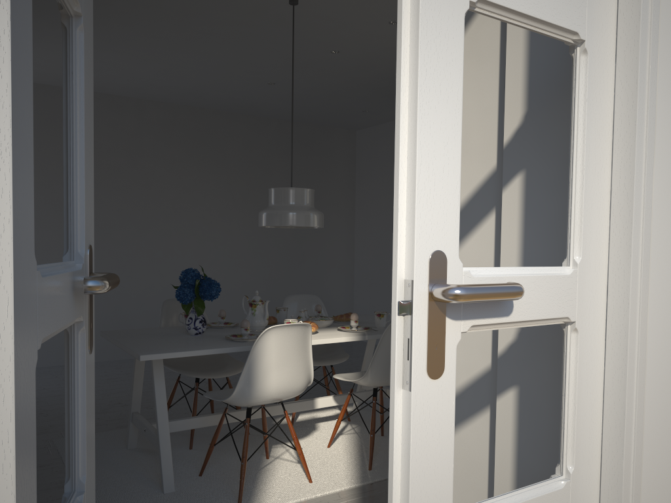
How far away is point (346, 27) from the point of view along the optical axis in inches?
149

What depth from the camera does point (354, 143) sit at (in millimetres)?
7134

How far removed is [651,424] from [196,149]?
548 centimetres

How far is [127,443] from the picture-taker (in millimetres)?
3195

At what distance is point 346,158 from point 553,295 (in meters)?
6.11

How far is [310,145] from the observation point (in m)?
6.79

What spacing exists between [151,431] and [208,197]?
3.70 meters

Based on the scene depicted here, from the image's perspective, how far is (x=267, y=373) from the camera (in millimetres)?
2570

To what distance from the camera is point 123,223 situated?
18.6 ft

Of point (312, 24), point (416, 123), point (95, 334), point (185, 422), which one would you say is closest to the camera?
point (416, 123)

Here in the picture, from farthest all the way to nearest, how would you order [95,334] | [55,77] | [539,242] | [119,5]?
[95,334]
[55,77]
[119,5]
[539,242]

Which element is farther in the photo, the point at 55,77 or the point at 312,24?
the point at 55,77

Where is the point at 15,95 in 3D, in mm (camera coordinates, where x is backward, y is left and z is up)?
(-687, 379, 211)

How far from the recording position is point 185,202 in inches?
237

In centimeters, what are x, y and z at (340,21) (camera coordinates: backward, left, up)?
(-369, -3, 161)

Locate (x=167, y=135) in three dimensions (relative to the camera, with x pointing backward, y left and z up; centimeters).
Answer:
(-587, 170, 140)

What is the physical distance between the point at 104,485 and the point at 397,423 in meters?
2.24

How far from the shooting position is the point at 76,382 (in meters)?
1.11

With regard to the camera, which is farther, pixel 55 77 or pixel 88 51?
pixel 55 77

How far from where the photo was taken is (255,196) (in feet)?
21.1

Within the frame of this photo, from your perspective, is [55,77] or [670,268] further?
[55,77]

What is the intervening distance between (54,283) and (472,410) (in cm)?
125

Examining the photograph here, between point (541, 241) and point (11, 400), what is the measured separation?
1.24m
